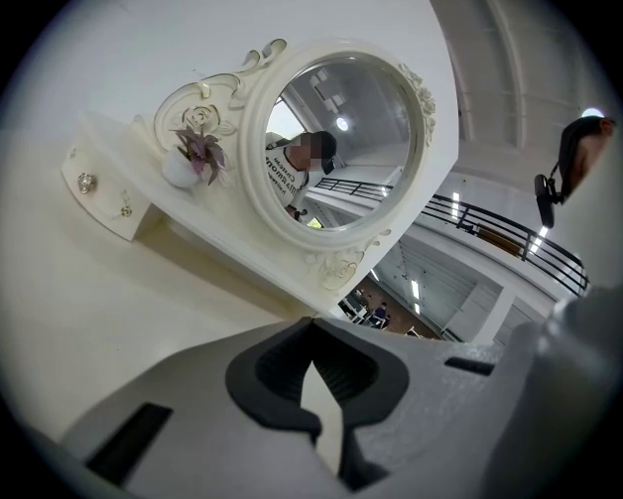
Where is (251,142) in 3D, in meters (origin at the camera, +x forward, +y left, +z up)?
(0.219, 0.106, 0.188)

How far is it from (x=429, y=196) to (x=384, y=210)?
15.82 inches

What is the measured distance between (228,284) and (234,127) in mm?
296

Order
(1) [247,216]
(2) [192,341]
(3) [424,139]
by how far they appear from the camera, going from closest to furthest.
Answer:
(2) [192,341] → (1) [247,216] → (3) [424,139]

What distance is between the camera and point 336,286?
1.654ft

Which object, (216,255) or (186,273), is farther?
(216,255)

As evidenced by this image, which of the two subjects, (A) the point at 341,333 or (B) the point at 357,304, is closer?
(A) the point at 341,333

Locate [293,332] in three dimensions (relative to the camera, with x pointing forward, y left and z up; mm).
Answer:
(86, 11, -52)

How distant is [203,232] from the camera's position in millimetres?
171

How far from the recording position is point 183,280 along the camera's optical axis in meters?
0.184

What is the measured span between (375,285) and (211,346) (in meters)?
5.843

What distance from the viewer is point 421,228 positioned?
2610mm

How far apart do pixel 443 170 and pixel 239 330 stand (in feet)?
3.506

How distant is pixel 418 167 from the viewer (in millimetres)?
426

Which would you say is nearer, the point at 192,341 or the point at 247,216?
the point at 192,341

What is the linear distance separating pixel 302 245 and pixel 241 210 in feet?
0.525

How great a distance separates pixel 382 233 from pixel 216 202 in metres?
0.490

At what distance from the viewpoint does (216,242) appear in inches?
7.25

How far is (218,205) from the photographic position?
257mm

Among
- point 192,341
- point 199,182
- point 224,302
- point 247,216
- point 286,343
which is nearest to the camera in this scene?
point 286,343

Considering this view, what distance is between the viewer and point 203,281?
22.3 cm

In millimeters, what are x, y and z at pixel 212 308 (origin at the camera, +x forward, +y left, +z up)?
(198, 151, -91)

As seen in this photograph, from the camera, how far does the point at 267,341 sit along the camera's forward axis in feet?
0.238
